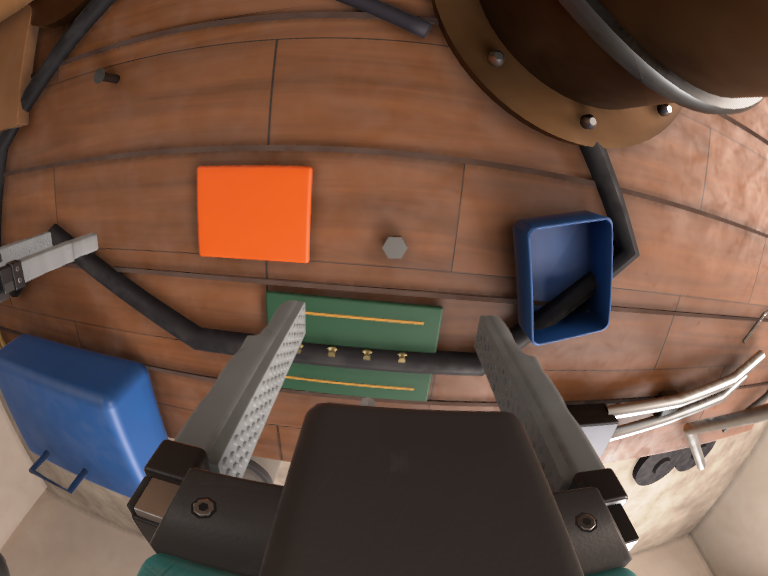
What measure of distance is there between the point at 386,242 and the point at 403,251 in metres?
0.020

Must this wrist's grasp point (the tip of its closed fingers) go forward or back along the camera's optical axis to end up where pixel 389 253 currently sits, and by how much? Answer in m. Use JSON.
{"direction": "forward", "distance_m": 0.204}

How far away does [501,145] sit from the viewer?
13.49 inches

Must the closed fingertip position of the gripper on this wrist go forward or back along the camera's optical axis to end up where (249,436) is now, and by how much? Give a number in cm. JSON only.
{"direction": "back", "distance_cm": 7.5}

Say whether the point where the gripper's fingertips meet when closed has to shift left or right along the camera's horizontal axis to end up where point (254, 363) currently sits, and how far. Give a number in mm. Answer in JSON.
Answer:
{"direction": "left", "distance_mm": 45}

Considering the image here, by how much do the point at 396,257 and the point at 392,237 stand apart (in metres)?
0.021

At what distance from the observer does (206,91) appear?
0.323 m

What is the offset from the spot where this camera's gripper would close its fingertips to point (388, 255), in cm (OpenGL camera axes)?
(0.1, 5.1, -20.5)

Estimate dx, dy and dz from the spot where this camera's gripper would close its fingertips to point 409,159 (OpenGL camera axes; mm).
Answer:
(22, 146, -183)

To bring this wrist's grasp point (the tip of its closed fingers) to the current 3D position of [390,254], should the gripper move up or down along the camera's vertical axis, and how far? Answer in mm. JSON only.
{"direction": "up", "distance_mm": 52}

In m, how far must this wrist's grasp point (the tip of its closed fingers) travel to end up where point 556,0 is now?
0.236

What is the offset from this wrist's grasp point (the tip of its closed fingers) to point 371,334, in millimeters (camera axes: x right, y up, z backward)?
(-18, -35, -240)

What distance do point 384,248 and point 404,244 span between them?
21 millimetres

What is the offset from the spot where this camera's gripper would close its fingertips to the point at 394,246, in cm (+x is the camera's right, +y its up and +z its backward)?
(0.7, 5.9, -20.2)

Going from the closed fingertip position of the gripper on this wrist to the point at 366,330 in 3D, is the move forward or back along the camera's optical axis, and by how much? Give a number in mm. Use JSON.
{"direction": "forward", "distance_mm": 239}

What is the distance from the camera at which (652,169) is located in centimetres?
34.1

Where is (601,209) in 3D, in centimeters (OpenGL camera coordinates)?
(25.0, 9.0, -36.1)

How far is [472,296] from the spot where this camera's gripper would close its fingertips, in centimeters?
24.6

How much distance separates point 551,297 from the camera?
39.5 cm

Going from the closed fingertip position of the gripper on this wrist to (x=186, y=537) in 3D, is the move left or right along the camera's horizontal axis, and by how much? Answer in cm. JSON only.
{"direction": "left", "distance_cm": 3.5}
